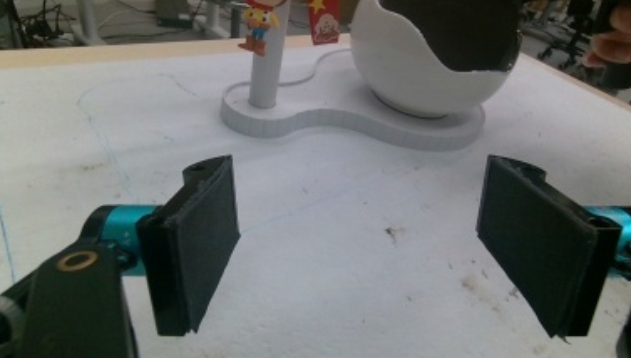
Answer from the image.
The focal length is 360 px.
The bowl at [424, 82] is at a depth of 10 inches.
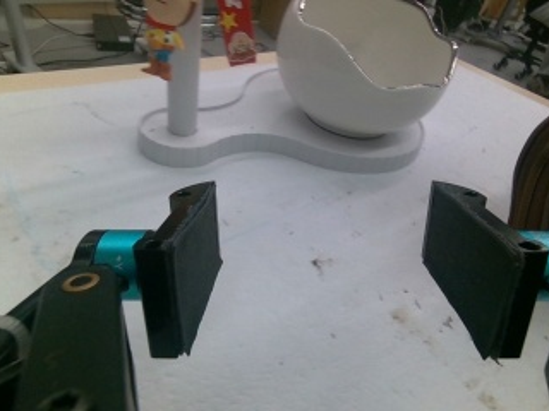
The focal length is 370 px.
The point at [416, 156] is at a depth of 12 inches.
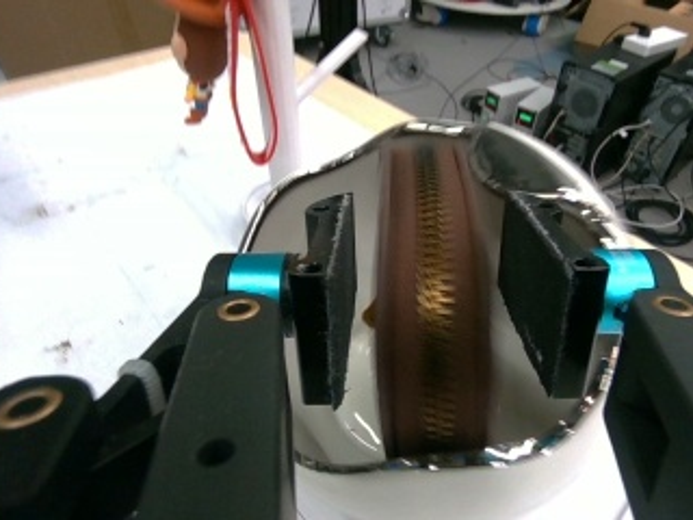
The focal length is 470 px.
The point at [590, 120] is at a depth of 49 inches.
